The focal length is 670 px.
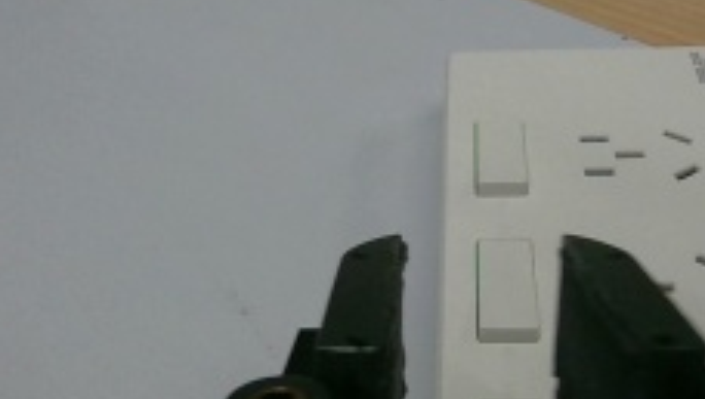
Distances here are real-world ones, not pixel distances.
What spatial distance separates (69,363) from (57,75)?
0.137 metres

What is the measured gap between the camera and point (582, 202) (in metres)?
0.169

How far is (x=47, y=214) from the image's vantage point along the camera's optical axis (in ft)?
0.755

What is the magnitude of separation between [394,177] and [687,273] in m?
0.099

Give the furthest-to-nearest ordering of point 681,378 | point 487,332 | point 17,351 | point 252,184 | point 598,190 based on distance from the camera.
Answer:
point 252,184 > point 17,351 > point 598,190 > point 487,332 > point 681,378

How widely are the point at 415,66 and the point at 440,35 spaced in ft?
0.069

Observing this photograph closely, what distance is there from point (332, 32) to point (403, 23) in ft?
0.095

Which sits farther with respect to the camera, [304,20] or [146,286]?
[304,20]

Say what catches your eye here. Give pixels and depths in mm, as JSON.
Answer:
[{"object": "strip", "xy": [632, 202], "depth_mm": 167}]

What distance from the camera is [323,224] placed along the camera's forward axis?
8.30 inches

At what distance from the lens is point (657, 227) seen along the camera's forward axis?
160mm

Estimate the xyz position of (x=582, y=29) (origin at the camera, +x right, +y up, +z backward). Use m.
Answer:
(0.090, 0.066, -0.258)

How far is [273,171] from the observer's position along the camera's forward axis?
22.9 centimetres

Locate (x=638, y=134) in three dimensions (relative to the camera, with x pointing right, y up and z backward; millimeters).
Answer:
(80, 18, -182)

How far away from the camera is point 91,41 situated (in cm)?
29.7

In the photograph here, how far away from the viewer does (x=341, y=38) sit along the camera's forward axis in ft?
0.904

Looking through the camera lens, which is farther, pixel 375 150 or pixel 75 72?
pixel 75 72

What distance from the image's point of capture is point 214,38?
0.941 feet
